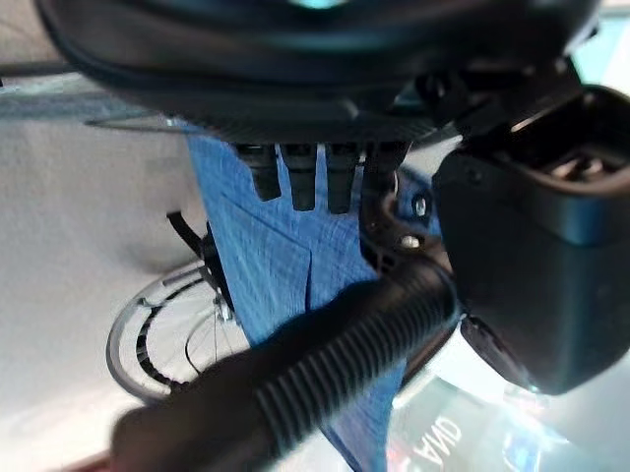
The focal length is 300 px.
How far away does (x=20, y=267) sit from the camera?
1.917ft

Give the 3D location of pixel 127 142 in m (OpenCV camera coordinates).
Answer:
(-0.421, -0.216, 0.626)

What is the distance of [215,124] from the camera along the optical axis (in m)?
0.064

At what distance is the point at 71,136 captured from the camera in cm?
56.1

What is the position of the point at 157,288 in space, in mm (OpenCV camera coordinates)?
(-456, 115, 794)

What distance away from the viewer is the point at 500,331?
0.245 ft

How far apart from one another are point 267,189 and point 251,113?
81mm

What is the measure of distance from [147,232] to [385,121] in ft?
2.631

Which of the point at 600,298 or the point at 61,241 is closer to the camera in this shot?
the point at 600,298

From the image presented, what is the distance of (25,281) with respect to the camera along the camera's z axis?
0.599 metres

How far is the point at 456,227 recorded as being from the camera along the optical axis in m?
0.072

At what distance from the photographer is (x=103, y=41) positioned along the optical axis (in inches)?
1.68

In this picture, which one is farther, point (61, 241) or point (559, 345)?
point (61, 241)

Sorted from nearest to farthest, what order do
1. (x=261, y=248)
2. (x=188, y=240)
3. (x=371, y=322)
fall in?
(x=371, y=322) → (x=261, y=248) → (x=188, y=240)

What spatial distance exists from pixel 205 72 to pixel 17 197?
742 mm

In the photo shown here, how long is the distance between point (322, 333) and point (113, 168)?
0.733 meters

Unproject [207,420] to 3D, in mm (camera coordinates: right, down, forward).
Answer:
(-26, 38, 64)

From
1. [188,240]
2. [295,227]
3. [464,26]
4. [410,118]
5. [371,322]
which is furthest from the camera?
[188,240]

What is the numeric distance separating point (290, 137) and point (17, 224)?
2.468 feet

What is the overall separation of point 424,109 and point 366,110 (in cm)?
1.2

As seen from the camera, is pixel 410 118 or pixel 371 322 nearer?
pixel 410 118

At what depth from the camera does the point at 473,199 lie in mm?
61

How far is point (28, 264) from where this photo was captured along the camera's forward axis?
1.941 feet
